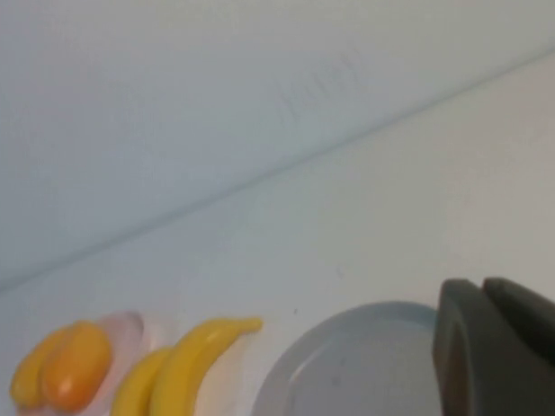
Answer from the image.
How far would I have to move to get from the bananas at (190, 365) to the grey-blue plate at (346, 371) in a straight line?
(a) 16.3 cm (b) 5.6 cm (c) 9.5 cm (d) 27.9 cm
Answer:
a
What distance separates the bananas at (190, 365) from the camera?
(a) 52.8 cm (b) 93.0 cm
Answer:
a
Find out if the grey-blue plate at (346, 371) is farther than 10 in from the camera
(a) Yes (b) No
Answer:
a
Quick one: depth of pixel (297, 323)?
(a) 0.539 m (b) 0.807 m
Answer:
a
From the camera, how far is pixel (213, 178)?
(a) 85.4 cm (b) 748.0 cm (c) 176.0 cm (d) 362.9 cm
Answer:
a
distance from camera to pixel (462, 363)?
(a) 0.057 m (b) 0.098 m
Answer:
b
